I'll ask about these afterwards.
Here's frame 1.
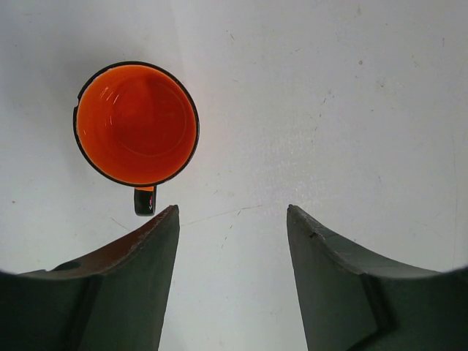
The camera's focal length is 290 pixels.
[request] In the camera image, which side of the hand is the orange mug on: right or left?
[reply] left
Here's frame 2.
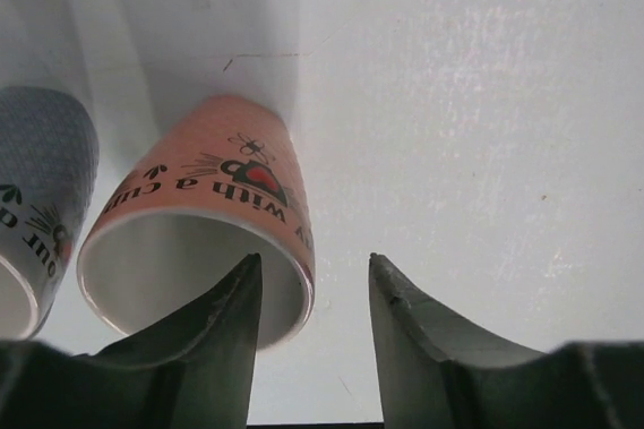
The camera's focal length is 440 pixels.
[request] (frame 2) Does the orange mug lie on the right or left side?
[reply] left
